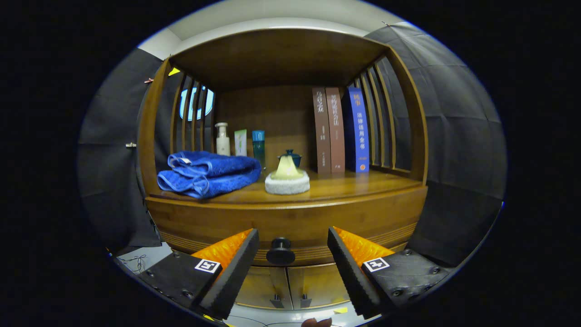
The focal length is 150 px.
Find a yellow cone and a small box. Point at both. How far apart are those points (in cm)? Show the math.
Yellow cone: at (287, 179), depth: about 22.7 cm
Small box: at (240, 141), depth: about 42.4 cm
Gap across the image: about 18.9 cm
Depth gap = 42.4 - 22.7 = 19.7 cm
Straight-line distance = sqrt(gap across the image^2 + depth gap^2) = sqrt(18.9^2 + 19.7^2) = 27.3 cm
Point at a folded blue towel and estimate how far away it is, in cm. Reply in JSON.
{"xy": [206, 174], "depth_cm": 20.8}
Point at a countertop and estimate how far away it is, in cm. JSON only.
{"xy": [354, 184], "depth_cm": 25.5}
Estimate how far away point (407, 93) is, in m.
0.196
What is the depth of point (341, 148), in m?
0.371
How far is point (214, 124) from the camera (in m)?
0.484
